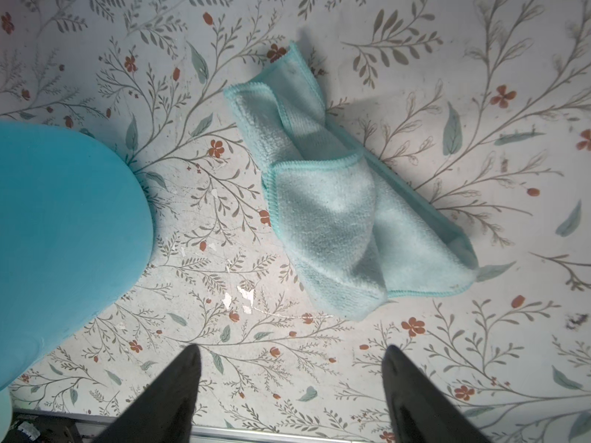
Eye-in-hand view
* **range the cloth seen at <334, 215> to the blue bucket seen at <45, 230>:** 18.3cm
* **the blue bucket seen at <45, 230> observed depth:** 15.5cm
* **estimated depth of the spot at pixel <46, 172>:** 16.5cm
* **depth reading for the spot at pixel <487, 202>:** 19.3cm
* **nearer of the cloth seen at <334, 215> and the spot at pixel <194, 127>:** the cloth seen at <334, 215>
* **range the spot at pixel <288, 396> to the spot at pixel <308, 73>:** 30.3cm
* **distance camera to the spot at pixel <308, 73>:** 18.3cm
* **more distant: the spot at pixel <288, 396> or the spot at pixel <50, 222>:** the spot at pixel <288, 396>
